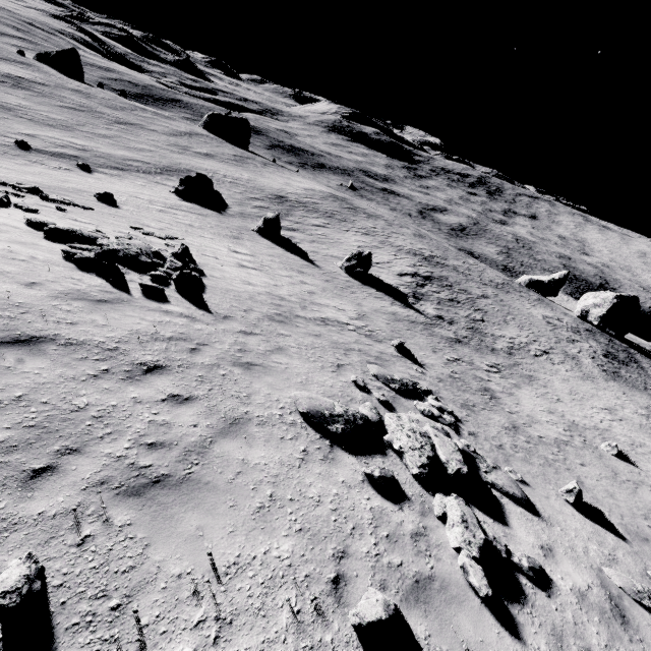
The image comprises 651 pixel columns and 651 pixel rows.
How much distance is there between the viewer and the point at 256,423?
661 centimetres

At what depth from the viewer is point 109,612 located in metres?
3.28

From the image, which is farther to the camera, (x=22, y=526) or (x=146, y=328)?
(x=146, y=328)

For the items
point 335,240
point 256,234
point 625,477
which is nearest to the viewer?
point 625,477

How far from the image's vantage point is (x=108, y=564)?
11.9ft

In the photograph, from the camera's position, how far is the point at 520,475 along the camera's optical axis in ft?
31.3

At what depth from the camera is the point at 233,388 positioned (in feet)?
24.3

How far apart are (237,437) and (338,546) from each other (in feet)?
8.13

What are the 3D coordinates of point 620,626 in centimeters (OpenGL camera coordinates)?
(527, -536, -580)

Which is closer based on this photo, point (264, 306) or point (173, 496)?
point (173, 496)

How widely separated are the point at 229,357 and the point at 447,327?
1997 centimetres

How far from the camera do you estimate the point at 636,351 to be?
144ft

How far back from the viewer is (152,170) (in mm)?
39125

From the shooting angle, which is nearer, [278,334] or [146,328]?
[146,328]

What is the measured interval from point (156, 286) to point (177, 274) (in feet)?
4.08

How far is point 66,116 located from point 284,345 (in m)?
62.0

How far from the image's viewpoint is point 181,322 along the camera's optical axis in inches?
361

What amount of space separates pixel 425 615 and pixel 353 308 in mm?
16060

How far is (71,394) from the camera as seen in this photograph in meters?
5.35

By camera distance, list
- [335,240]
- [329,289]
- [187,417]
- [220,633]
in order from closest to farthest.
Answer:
1. [220,633]
2. [187,417]
3. [329,289]
4. [335,240]

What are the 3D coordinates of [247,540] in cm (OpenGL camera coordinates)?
(-106, -294, -444)

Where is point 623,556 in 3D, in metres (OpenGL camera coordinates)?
(7.28, -5.66, -7.96)

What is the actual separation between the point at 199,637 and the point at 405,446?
17.6 ft
